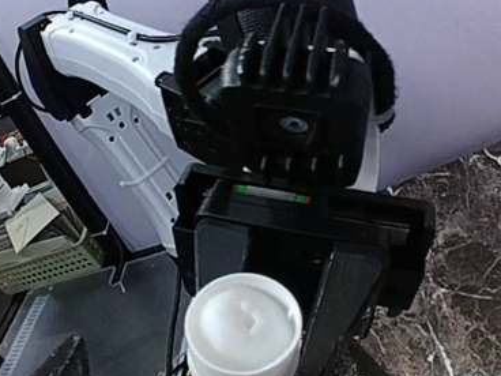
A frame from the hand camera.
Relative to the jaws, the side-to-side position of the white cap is 0.7 cm right.
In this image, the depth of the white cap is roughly 8.0 cm.
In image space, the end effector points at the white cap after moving up.
